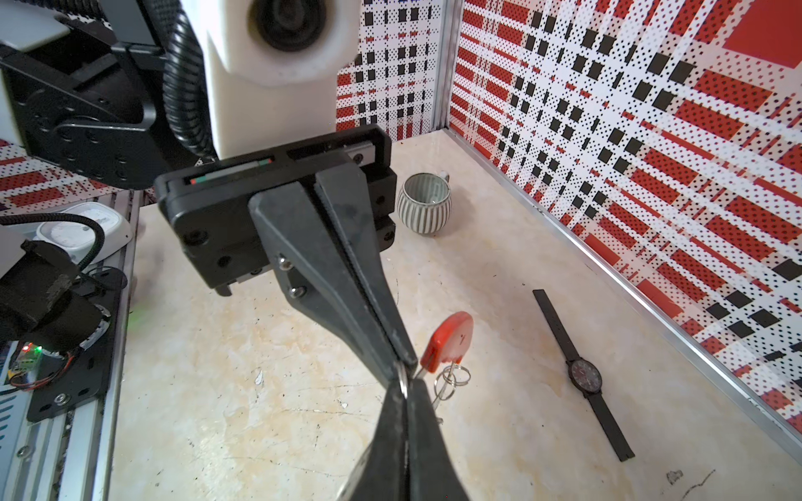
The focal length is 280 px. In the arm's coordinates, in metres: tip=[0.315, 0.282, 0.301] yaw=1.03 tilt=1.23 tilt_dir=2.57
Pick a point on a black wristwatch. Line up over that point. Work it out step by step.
Black wristwatch: at (584, 375)
Spot straight below the gripper: (385, 492)
Offset right in the picture ~ 0.261 m
Offset up in the picture ~ 0.110 m
Picture right, in the arm's axes = (cos(yaw), sin(yaw)) = (cos(1.03), sin(1.03)) = (0.515, 0.857)
Picture up, in the arm's axes = (-sin(yaw), cos(yaw)) = (-0.857, 0.515)
Move = offset right * picture right + offset up * picture up = 0.261 * (0.515, 0.857) + 0.110 * (-0.857, 0.515) = (0.040, 0.280) m
Goal = tip + move = (0.315, 0.282) + (0.040, 0.280) = (0.355, 0.562) m
Length of the move = sqrt(0.040**2 + 0.280**2) = 0.283 m
Lined up to begin with (within 0.02 m)? 0.283 >= 0.02, so no
